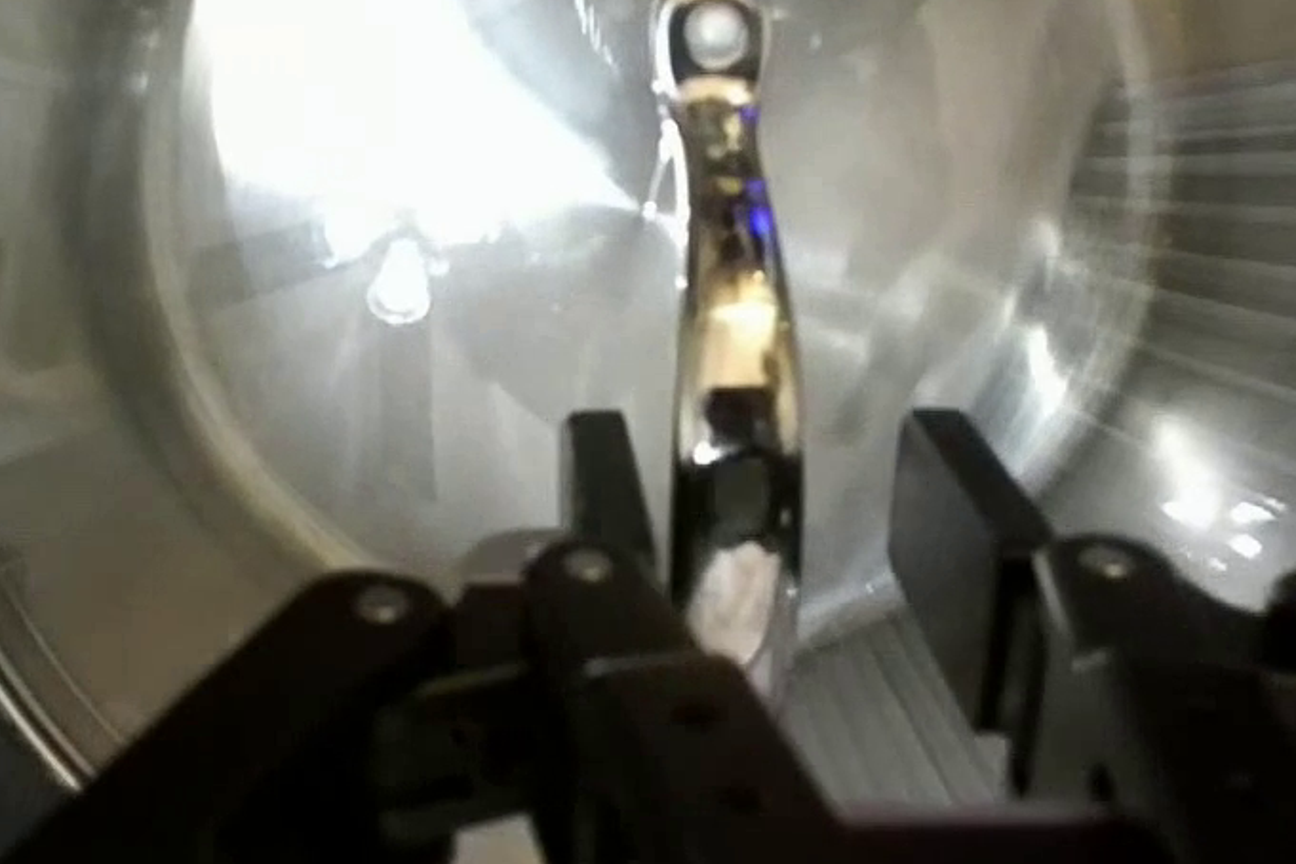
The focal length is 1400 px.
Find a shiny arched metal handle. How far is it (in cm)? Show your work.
Pixel: (733, 419)
Opposite edges: (679, 335), (793, 332)
Span in pixels = √((793 − 679)² + (335 − 332)²) = 114 px
True span ≈ 1.2 cm
Depth = focal length × true span / span in pixels = 1400 × 1.2 / 114 = 14.7 cm
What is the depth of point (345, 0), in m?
0.289
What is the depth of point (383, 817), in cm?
11.8
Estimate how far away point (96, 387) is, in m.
0.293
